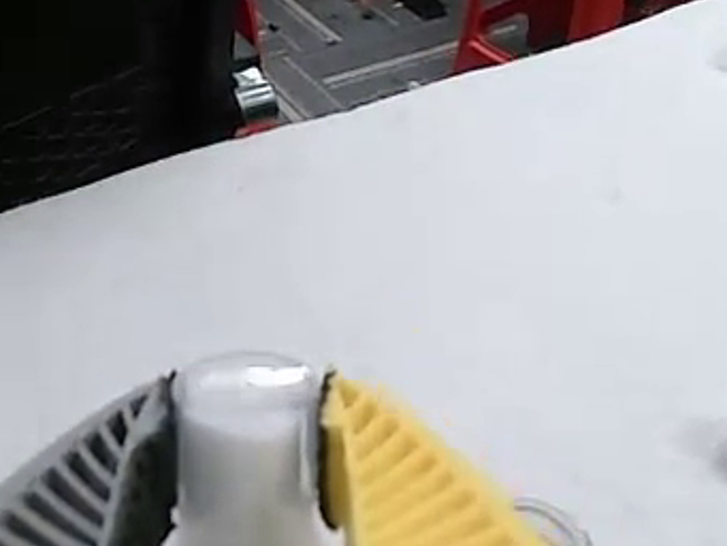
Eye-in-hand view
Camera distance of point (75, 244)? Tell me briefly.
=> 33 centimetres.
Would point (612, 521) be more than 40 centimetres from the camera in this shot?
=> No.
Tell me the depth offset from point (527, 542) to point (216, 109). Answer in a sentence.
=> Point (216, 109) is 45 centimetres farther back.
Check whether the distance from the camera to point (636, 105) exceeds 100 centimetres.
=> No.
